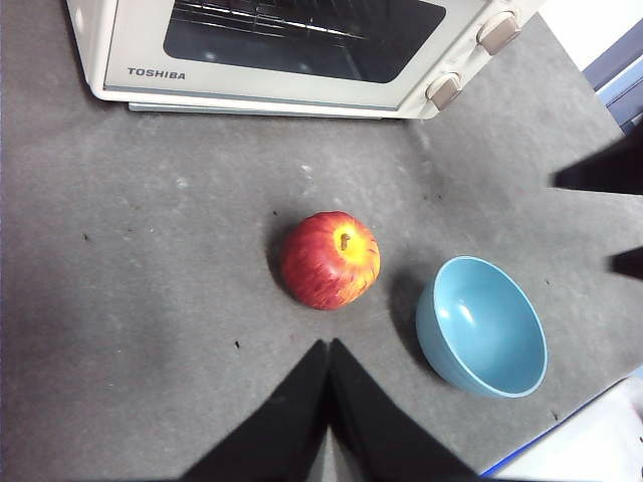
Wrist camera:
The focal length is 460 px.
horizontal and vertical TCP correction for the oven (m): left 0.036 and up 0.093
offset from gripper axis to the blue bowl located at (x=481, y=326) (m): right 0.143 and down 0.155
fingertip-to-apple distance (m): 0.202
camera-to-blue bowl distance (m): 0.431
